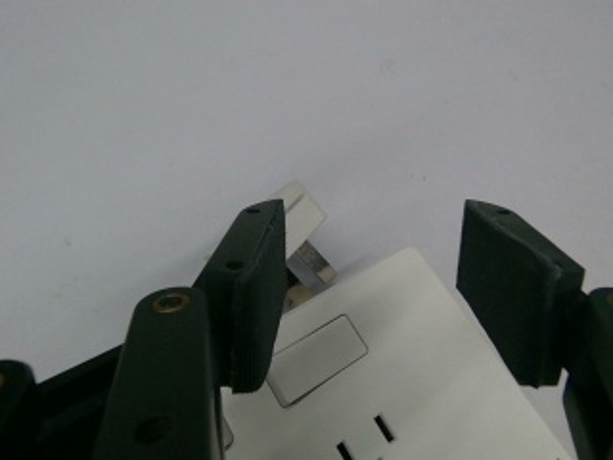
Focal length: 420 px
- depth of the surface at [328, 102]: 193 mm
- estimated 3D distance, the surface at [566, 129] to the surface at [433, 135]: 71 mm
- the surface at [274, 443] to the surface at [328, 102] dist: 143 mm
